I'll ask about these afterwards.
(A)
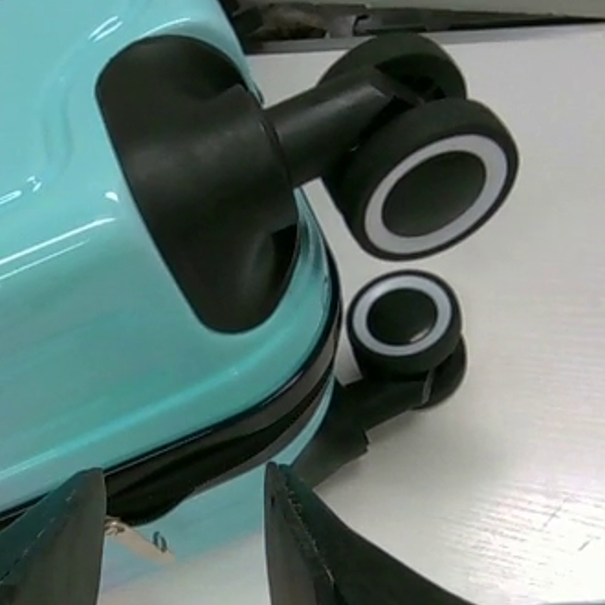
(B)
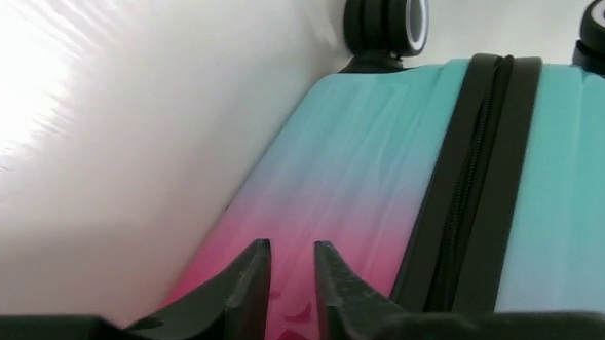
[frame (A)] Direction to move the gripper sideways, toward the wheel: right.
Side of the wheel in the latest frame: right.
